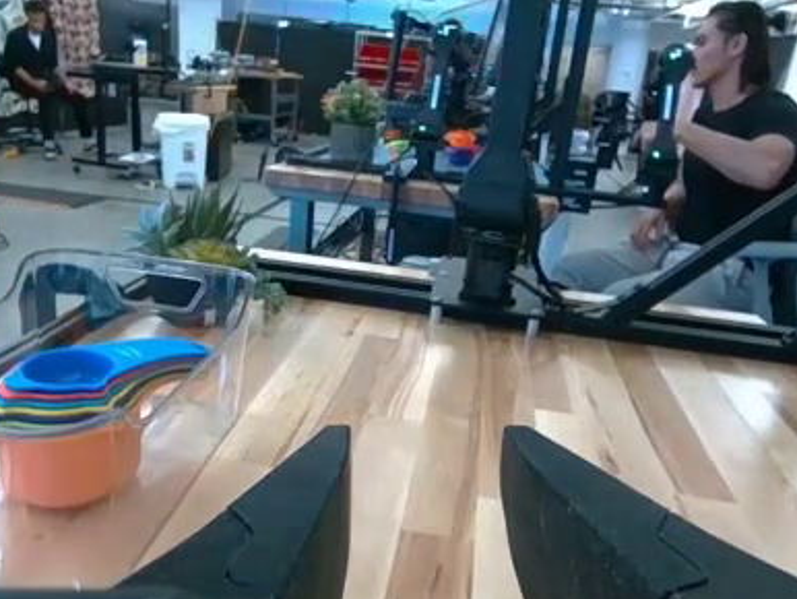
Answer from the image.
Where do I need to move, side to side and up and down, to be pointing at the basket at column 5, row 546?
0.207 m to the left / 0.167 m down
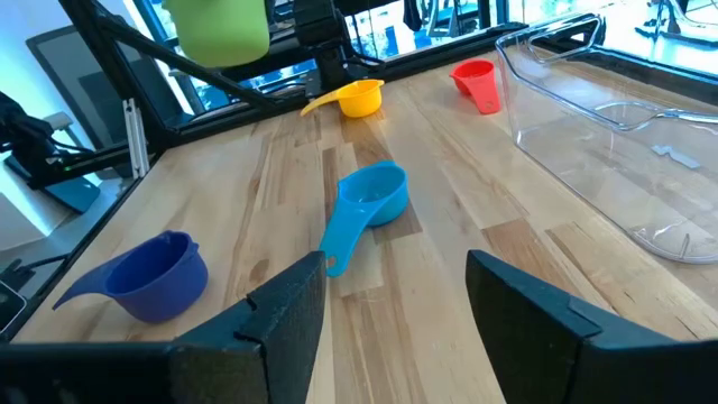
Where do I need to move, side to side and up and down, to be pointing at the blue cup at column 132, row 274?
0.222 m to the left / 0.120 m down
